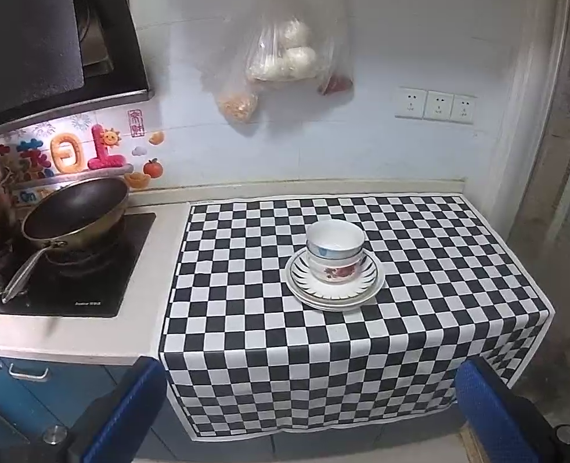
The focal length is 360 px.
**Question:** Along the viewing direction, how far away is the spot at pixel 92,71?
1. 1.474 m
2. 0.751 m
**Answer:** 2

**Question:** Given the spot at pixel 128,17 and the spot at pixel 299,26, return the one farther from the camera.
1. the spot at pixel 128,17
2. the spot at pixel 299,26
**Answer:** 2

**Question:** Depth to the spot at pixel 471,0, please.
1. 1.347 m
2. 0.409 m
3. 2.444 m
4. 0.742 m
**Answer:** 4

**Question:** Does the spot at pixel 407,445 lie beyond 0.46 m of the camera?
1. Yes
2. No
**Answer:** 1

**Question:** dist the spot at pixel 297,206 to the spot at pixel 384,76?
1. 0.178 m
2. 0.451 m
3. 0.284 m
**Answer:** 2

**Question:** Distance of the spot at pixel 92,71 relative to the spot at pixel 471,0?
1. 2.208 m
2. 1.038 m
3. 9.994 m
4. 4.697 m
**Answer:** 2

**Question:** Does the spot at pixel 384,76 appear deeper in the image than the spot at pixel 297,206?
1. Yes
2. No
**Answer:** 2

